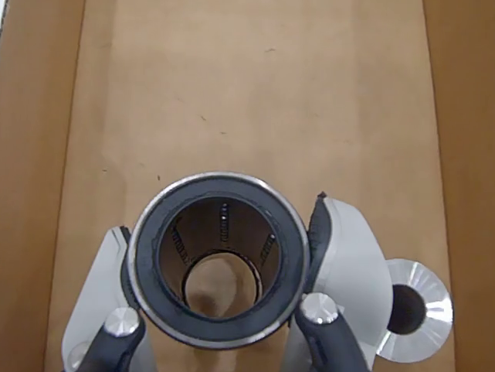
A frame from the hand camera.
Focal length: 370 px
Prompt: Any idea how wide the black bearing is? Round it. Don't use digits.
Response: five centimetres

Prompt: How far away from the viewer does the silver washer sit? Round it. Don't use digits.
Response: thirteen centimetres

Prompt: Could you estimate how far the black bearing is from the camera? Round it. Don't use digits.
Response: ten centimetres

